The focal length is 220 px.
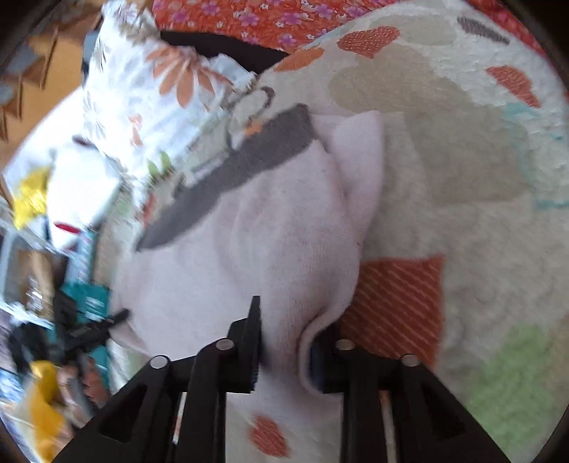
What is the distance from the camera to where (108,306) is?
0.497m

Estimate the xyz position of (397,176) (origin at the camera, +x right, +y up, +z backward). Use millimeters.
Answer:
(82, 48, -133)

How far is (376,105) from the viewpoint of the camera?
15.0cm

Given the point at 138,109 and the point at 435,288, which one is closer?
the point at 435,288

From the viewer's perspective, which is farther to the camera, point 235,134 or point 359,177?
point 235,134

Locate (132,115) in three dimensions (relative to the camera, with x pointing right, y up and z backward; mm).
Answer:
(-306, 265, -312)

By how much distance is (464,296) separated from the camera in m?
0.089

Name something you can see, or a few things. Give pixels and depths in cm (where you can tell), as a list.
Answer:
- grey band (237, 174)
- patterned cream bedspread (462, 178): 10.2 cm

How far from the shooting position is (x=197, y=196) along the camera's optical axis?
24.8cm

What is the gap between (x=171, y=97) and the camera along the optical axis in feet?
0.929

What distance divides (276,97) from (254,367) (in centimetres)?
29.1

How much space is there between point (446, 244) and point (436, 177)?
46 mm

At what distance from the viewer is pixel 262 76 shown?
0.284 meters

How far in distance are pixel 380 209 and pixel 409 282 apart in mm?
53

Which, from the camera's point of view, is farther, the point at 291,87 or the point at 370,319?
the point at 291,87

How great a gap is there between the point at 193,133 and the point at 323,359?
420mm

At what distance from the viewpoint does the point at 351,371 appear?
0.061 meters

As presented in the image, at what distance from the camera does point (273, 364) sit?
9.1cm
